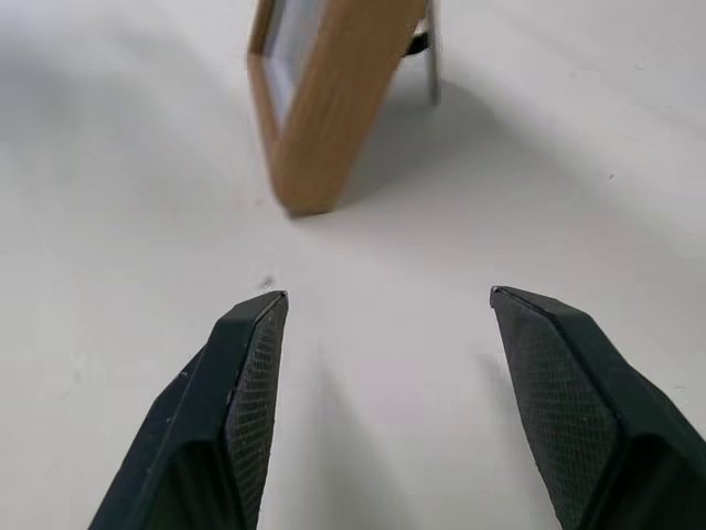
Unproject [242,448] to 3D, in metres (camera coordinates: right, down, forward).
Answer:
(-0.016, 0.028, 0.065)

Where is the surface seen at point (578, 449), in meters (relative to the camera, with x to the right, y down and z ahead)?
(0.036, 0.029, 0.066)

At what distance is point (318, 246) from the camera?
165mm

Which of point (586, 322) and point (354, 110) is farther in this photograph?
point (354, 110)

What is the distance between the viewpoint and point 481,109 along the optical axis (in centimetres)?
21.0

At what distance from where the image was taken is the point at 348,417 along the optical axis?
0.376ft

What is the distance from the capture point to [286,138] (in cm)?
15.2

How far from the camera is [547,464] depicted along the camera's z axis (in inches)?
2.97

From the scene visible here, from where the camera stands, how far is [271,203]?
0.591 ft

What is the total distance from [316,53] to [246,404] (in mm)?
109

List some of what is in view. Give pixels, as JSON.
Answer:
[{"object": "fold-out stand", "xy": [427, 49]}]

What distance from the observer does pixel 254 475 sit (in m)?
0.070

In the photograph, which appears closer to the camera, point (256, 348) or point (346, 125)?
point (256, 348)

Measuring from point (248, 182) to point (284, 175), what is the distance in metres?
0.036

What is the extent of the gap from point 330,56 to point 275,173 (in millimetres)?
48

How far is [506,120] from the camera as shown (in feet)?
0.678

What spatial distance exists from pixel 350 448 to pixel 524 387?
0.049 metres

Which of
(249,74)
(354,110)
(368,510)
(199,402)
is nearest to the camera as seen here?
(199,402)
